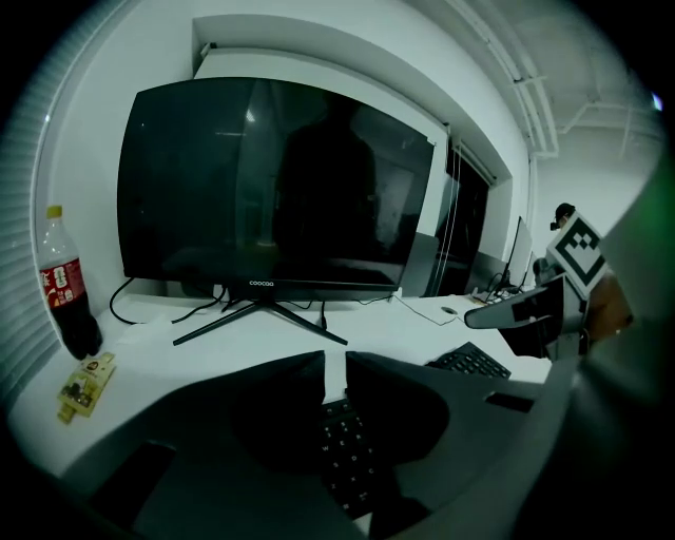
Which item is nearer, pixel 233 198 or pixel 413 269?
pixel 233 198

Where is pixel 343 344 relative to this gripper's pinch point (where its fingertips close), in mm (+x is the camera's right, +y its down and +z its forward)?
(5, 96, 196)

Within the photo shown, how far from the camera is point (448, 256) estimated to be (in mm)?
1115

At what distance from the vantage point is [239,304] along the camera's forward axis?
360 millimetres

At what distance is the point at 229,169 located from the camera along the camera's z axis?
0.625 feet

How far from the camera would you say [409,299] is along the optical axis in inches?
23.23

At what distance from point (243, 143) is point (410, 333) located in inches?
20.42

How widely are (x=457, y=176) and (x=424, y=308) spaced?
42.62 inches

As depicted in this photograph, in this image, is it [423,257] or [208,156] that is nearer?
[208,156]

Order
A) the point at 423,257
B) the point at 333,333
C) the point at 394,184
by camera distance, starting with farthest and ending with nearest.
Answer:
the point at 423,257 > the point at 333,333 > the point at 394,184

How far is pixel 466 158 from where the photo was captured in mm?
839

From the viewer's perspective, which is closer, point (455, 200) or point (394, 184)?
point (394, 184)

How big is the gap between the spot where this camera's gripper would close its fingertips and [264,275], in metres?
0.216

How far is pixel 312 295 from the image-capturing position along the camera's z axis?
1.470 feet

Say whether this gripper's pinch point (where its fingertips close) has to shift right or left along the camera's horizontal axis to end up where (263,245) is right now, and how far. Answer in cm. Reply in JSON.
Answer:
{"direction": "left", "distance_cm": 13.1}

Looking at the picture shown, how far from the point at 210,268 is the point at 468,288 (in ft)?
3.486

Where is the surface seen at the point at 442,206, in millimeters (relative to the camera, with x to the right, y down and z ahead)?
(720, -444, 930)

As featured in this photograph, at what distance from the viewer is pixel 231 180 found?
0.650 feet

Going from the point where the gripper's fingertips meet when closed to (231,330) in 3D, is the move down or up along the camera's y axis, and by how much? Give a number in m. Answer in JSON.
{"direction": "down", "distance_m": 0.067}

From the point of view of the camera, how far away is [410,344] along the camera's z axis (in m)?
0.332

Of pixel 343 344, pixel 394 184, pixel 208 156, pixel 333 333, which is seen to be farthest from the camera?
pixel 333 333

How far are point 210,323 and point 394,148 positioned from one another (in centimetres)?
49.0

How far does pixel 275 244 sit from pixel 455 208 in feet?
4.307

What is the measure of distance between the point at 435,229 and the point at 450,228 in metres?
0.411

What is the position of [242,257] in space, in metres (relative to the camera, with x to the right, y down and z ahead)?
(-0.161, -0.022, 0.247)

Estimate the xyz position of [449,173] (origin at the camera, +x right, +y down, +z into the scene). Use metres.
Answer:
(0.792, -0.688, 0.879)

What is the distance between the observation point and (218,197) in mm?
201
